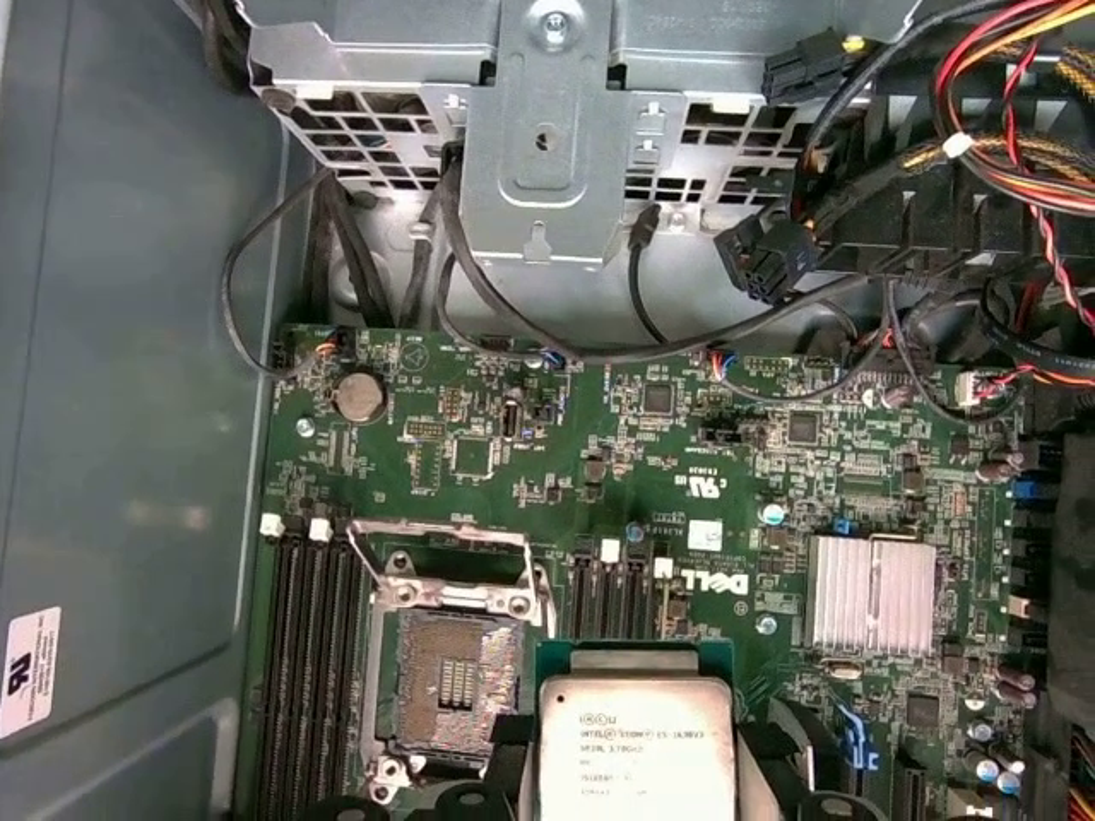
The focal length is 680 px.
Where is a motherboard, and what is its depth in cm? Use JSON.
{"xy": [469, 508], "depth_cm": 27.9}
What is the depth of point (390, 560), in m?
0.278
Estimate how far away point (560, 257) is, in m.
0.199
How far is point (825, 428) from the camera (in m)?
0.269
